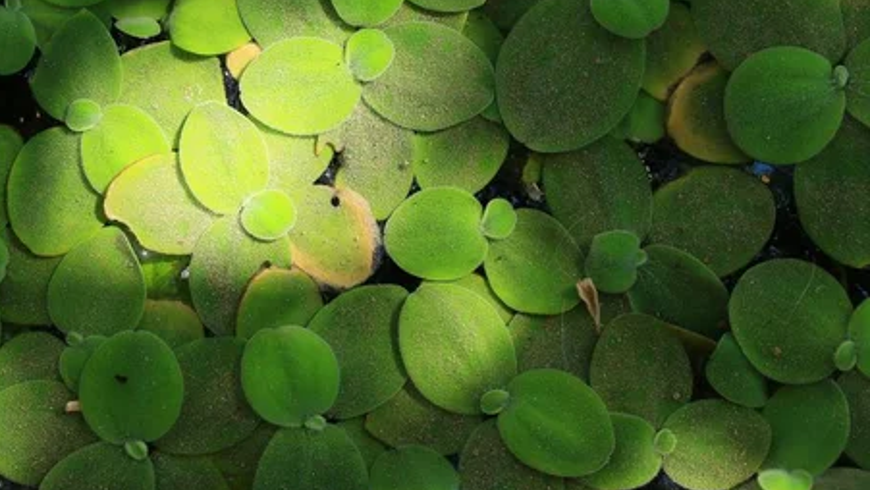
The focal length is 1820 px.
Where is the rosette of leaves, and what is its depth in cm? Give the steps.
Position in the image: (236, 215)
Opposite edges: (116, 170), (373, 263)
Size in pixels = sqrt((373 - 116)^2 + (263 - 170)^2) = 273 px
Actual size: about 4.2 cm
Distance = focal length * actual size / size in pixels = 1820 * 4.2 / 273 = 28.0 cm
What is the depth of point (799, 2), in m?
0.280
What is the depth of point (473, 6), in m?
0.287
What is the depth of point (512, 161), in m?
0.287
